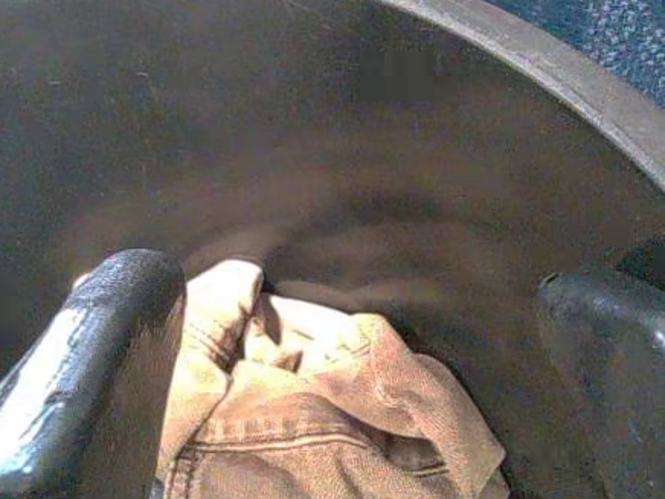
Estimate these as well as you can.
the crumpled tan garment located at 327,437 z distance from camera ... 203 mm
distance camera to pixel 586,40 ... 180 mm
the crumpled tan garment located at 327,437 → pixel 560,135 length ... 131 mm
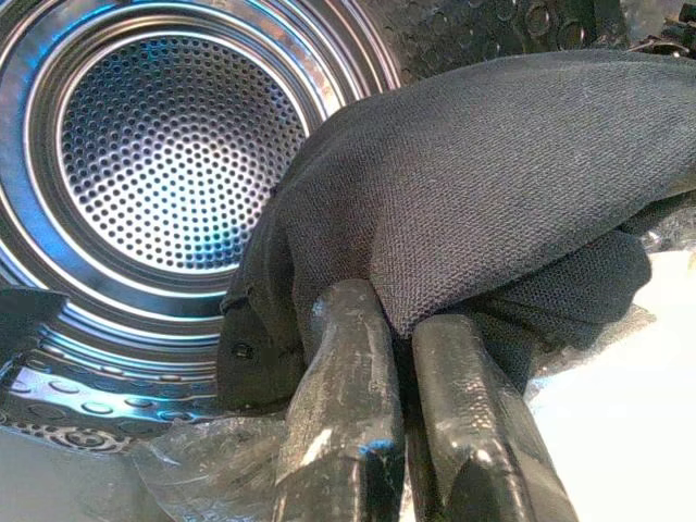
pixel 622,436 z distance from camera ... 108 mm
distance camera to the cloth located at 489,185 ... 90 mm
pixel 606,222 → pixel 475,266 length ... 28 mm
